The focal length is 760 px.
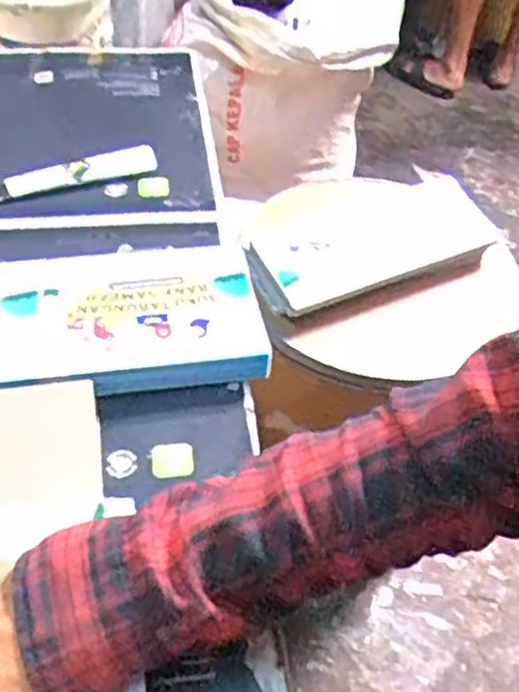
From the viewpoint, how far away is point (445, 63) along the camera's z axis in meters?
2.293

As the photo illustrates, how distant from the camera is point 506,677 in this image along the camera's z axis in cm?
122.1

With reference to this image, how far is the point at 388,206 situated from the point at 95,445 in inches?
25.87

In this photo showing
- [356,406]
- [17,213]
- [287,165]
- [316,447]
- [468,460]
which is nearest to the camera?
[468,460]

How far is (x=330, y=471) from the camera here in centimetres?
36.2

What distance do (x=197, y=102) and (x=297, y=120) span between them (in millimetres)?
701

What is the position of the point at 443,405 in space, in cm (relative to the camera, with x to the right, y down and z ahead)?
(8.6, 2.7, 35.2)

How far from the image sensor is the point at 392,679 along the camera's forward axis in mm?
1192

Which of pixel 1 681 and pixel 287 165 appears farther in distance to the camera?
pixel 287 165

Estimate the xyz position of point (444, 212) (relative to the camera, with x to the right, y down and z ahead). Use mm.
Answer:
(248, -179, 1011)

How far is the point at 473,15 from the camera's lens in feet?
6.824

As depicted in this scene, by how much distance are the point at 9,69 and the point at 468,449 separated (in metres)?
0.656

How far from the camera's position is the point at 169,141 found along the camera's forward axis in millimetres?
714

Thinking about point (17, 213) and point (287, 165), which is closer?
point (17, 213)

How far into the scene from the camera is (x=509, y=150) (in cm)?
217.7

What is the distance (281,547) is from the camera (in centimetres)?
36.0

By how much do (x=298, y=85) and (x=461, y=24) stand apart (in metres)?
1.095

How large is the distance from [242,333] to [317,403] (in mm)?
397

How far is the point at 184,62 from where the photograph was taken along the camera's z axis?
0.816 metres

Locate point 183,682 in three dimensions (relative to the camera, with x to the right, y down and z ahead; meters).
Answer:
(-0.040, 0.176, 0.403)

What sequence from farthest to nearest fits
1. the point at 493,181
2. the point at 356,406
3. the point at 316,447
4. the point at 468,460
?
the point at 493,181
the point at 356,406
the point at 316,447
the point at 468,460

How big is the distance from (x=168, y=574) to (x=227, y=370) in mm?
190

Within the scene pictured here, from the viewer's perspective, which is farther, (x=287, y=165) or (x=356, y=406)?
(x=287, y=165)
